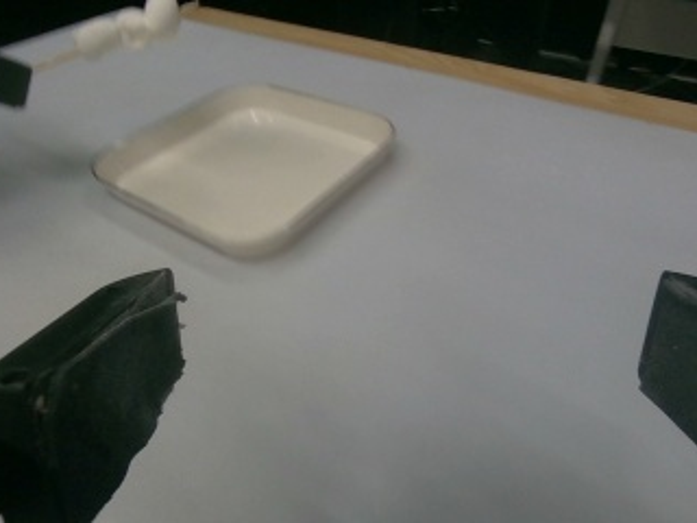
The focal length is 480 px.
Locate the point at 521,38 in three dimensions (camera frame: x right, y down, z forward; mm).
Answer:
(624, -805, 1681)

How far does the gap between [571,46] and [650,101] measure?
4.686 feet

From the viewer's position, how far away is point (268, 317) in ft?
0.719

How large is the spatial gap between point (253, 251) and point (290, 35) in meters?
0.410

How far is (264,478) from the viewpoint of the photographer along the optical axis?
16.6 cm

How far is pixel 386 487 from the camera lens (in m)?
0.161

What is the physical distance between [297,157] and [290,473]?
0.683 ft

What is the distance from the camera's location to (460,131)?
0.335m

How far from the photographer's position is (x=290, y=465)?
16.9 centimetres

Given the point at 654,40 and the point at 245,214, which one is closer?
the point at 245,214

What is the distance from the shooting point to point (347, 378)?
0.634 ft

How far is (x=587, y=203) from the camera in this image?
26.7cm

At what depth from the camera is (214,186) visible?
0.298 m

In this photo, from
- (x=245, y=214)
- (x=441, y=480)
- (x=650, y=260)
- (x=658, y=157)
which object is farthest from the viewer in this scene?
(x=658, y=157)

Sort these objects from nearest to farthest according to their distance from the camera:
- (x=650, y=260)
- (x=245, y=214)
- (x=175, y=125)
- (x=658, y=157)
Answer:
(x=650, y=260), (x=245, y=214), (x=658, y=157), (x=175, y=125)

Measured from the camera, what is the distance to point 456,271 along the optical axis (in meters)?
0.233

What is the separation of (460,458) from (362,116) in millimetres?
232

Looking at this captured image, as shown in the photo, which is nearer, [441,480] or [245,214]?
[441,480]

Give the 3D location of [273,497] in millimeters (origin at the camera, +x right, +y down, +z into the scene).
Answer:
(-25, 80, 161)

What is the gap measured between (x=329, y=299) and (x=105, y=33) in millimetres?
185

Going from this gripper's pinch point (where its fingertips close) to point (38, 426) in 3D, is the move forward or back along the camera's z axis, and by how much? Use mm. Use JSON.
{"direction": "back", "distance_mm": 57}

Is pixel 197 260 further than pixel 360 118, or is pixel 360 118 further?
pixel 360 118

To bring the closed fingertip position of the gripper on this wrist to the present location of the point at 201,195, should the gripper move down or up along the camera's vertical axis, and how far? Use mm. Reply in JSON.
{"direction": "up", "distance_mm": 47}

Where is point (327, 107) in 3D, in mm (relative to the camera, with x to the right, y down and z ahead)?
(-14, -109, 337)

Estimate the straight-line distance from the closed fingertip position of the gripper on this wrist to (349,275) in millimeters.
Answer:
124

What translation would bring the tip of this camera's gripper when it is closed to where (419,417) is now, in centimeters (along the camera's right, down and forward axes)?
(1.5, 5.3, 6.7)

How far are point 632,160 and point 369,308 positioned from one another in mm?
208
